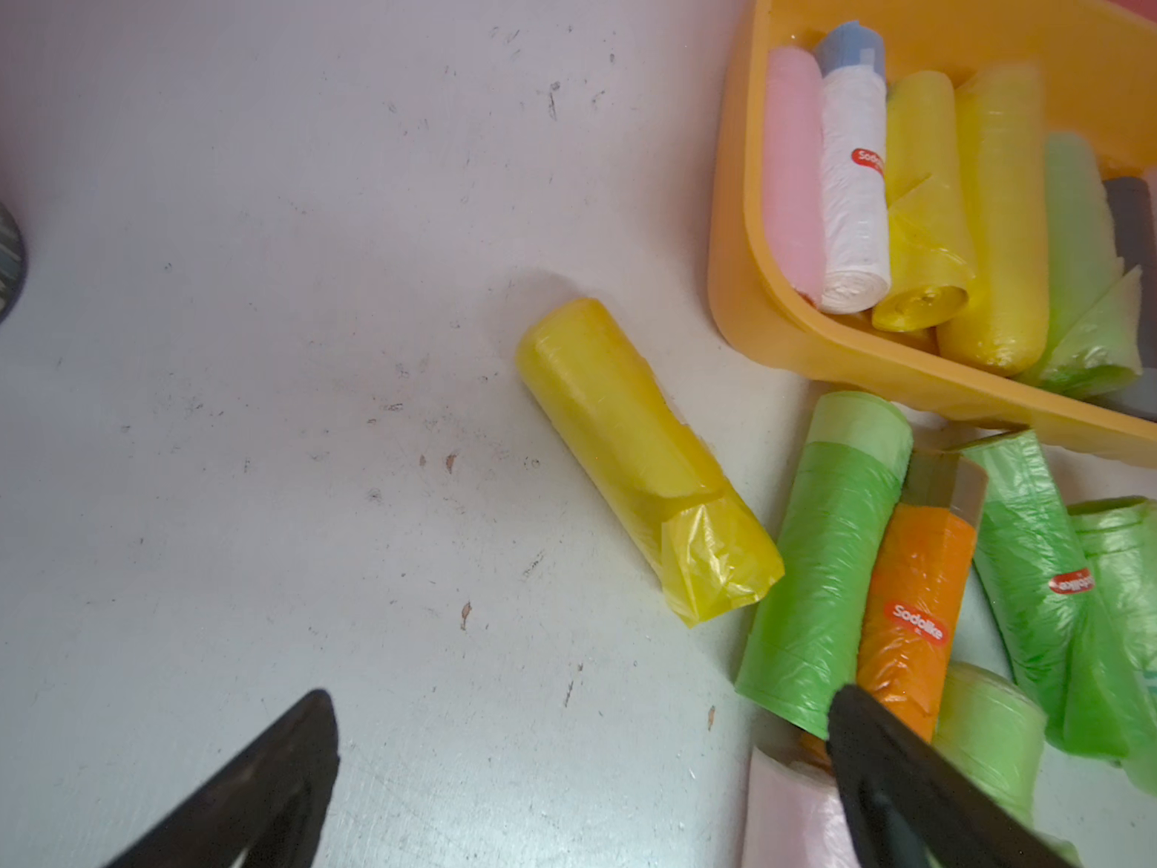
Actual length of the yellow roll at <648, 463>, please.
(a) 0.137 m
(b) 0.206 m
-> a
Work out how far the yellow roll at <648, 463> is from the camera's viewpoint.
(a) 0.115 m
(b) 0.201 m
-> b
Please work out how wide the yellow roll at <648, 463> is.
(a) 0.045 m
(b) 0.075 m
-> a
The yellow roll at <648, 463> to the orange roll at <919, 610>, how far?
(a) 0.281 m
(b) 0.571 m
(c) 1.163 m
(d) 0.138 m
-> d
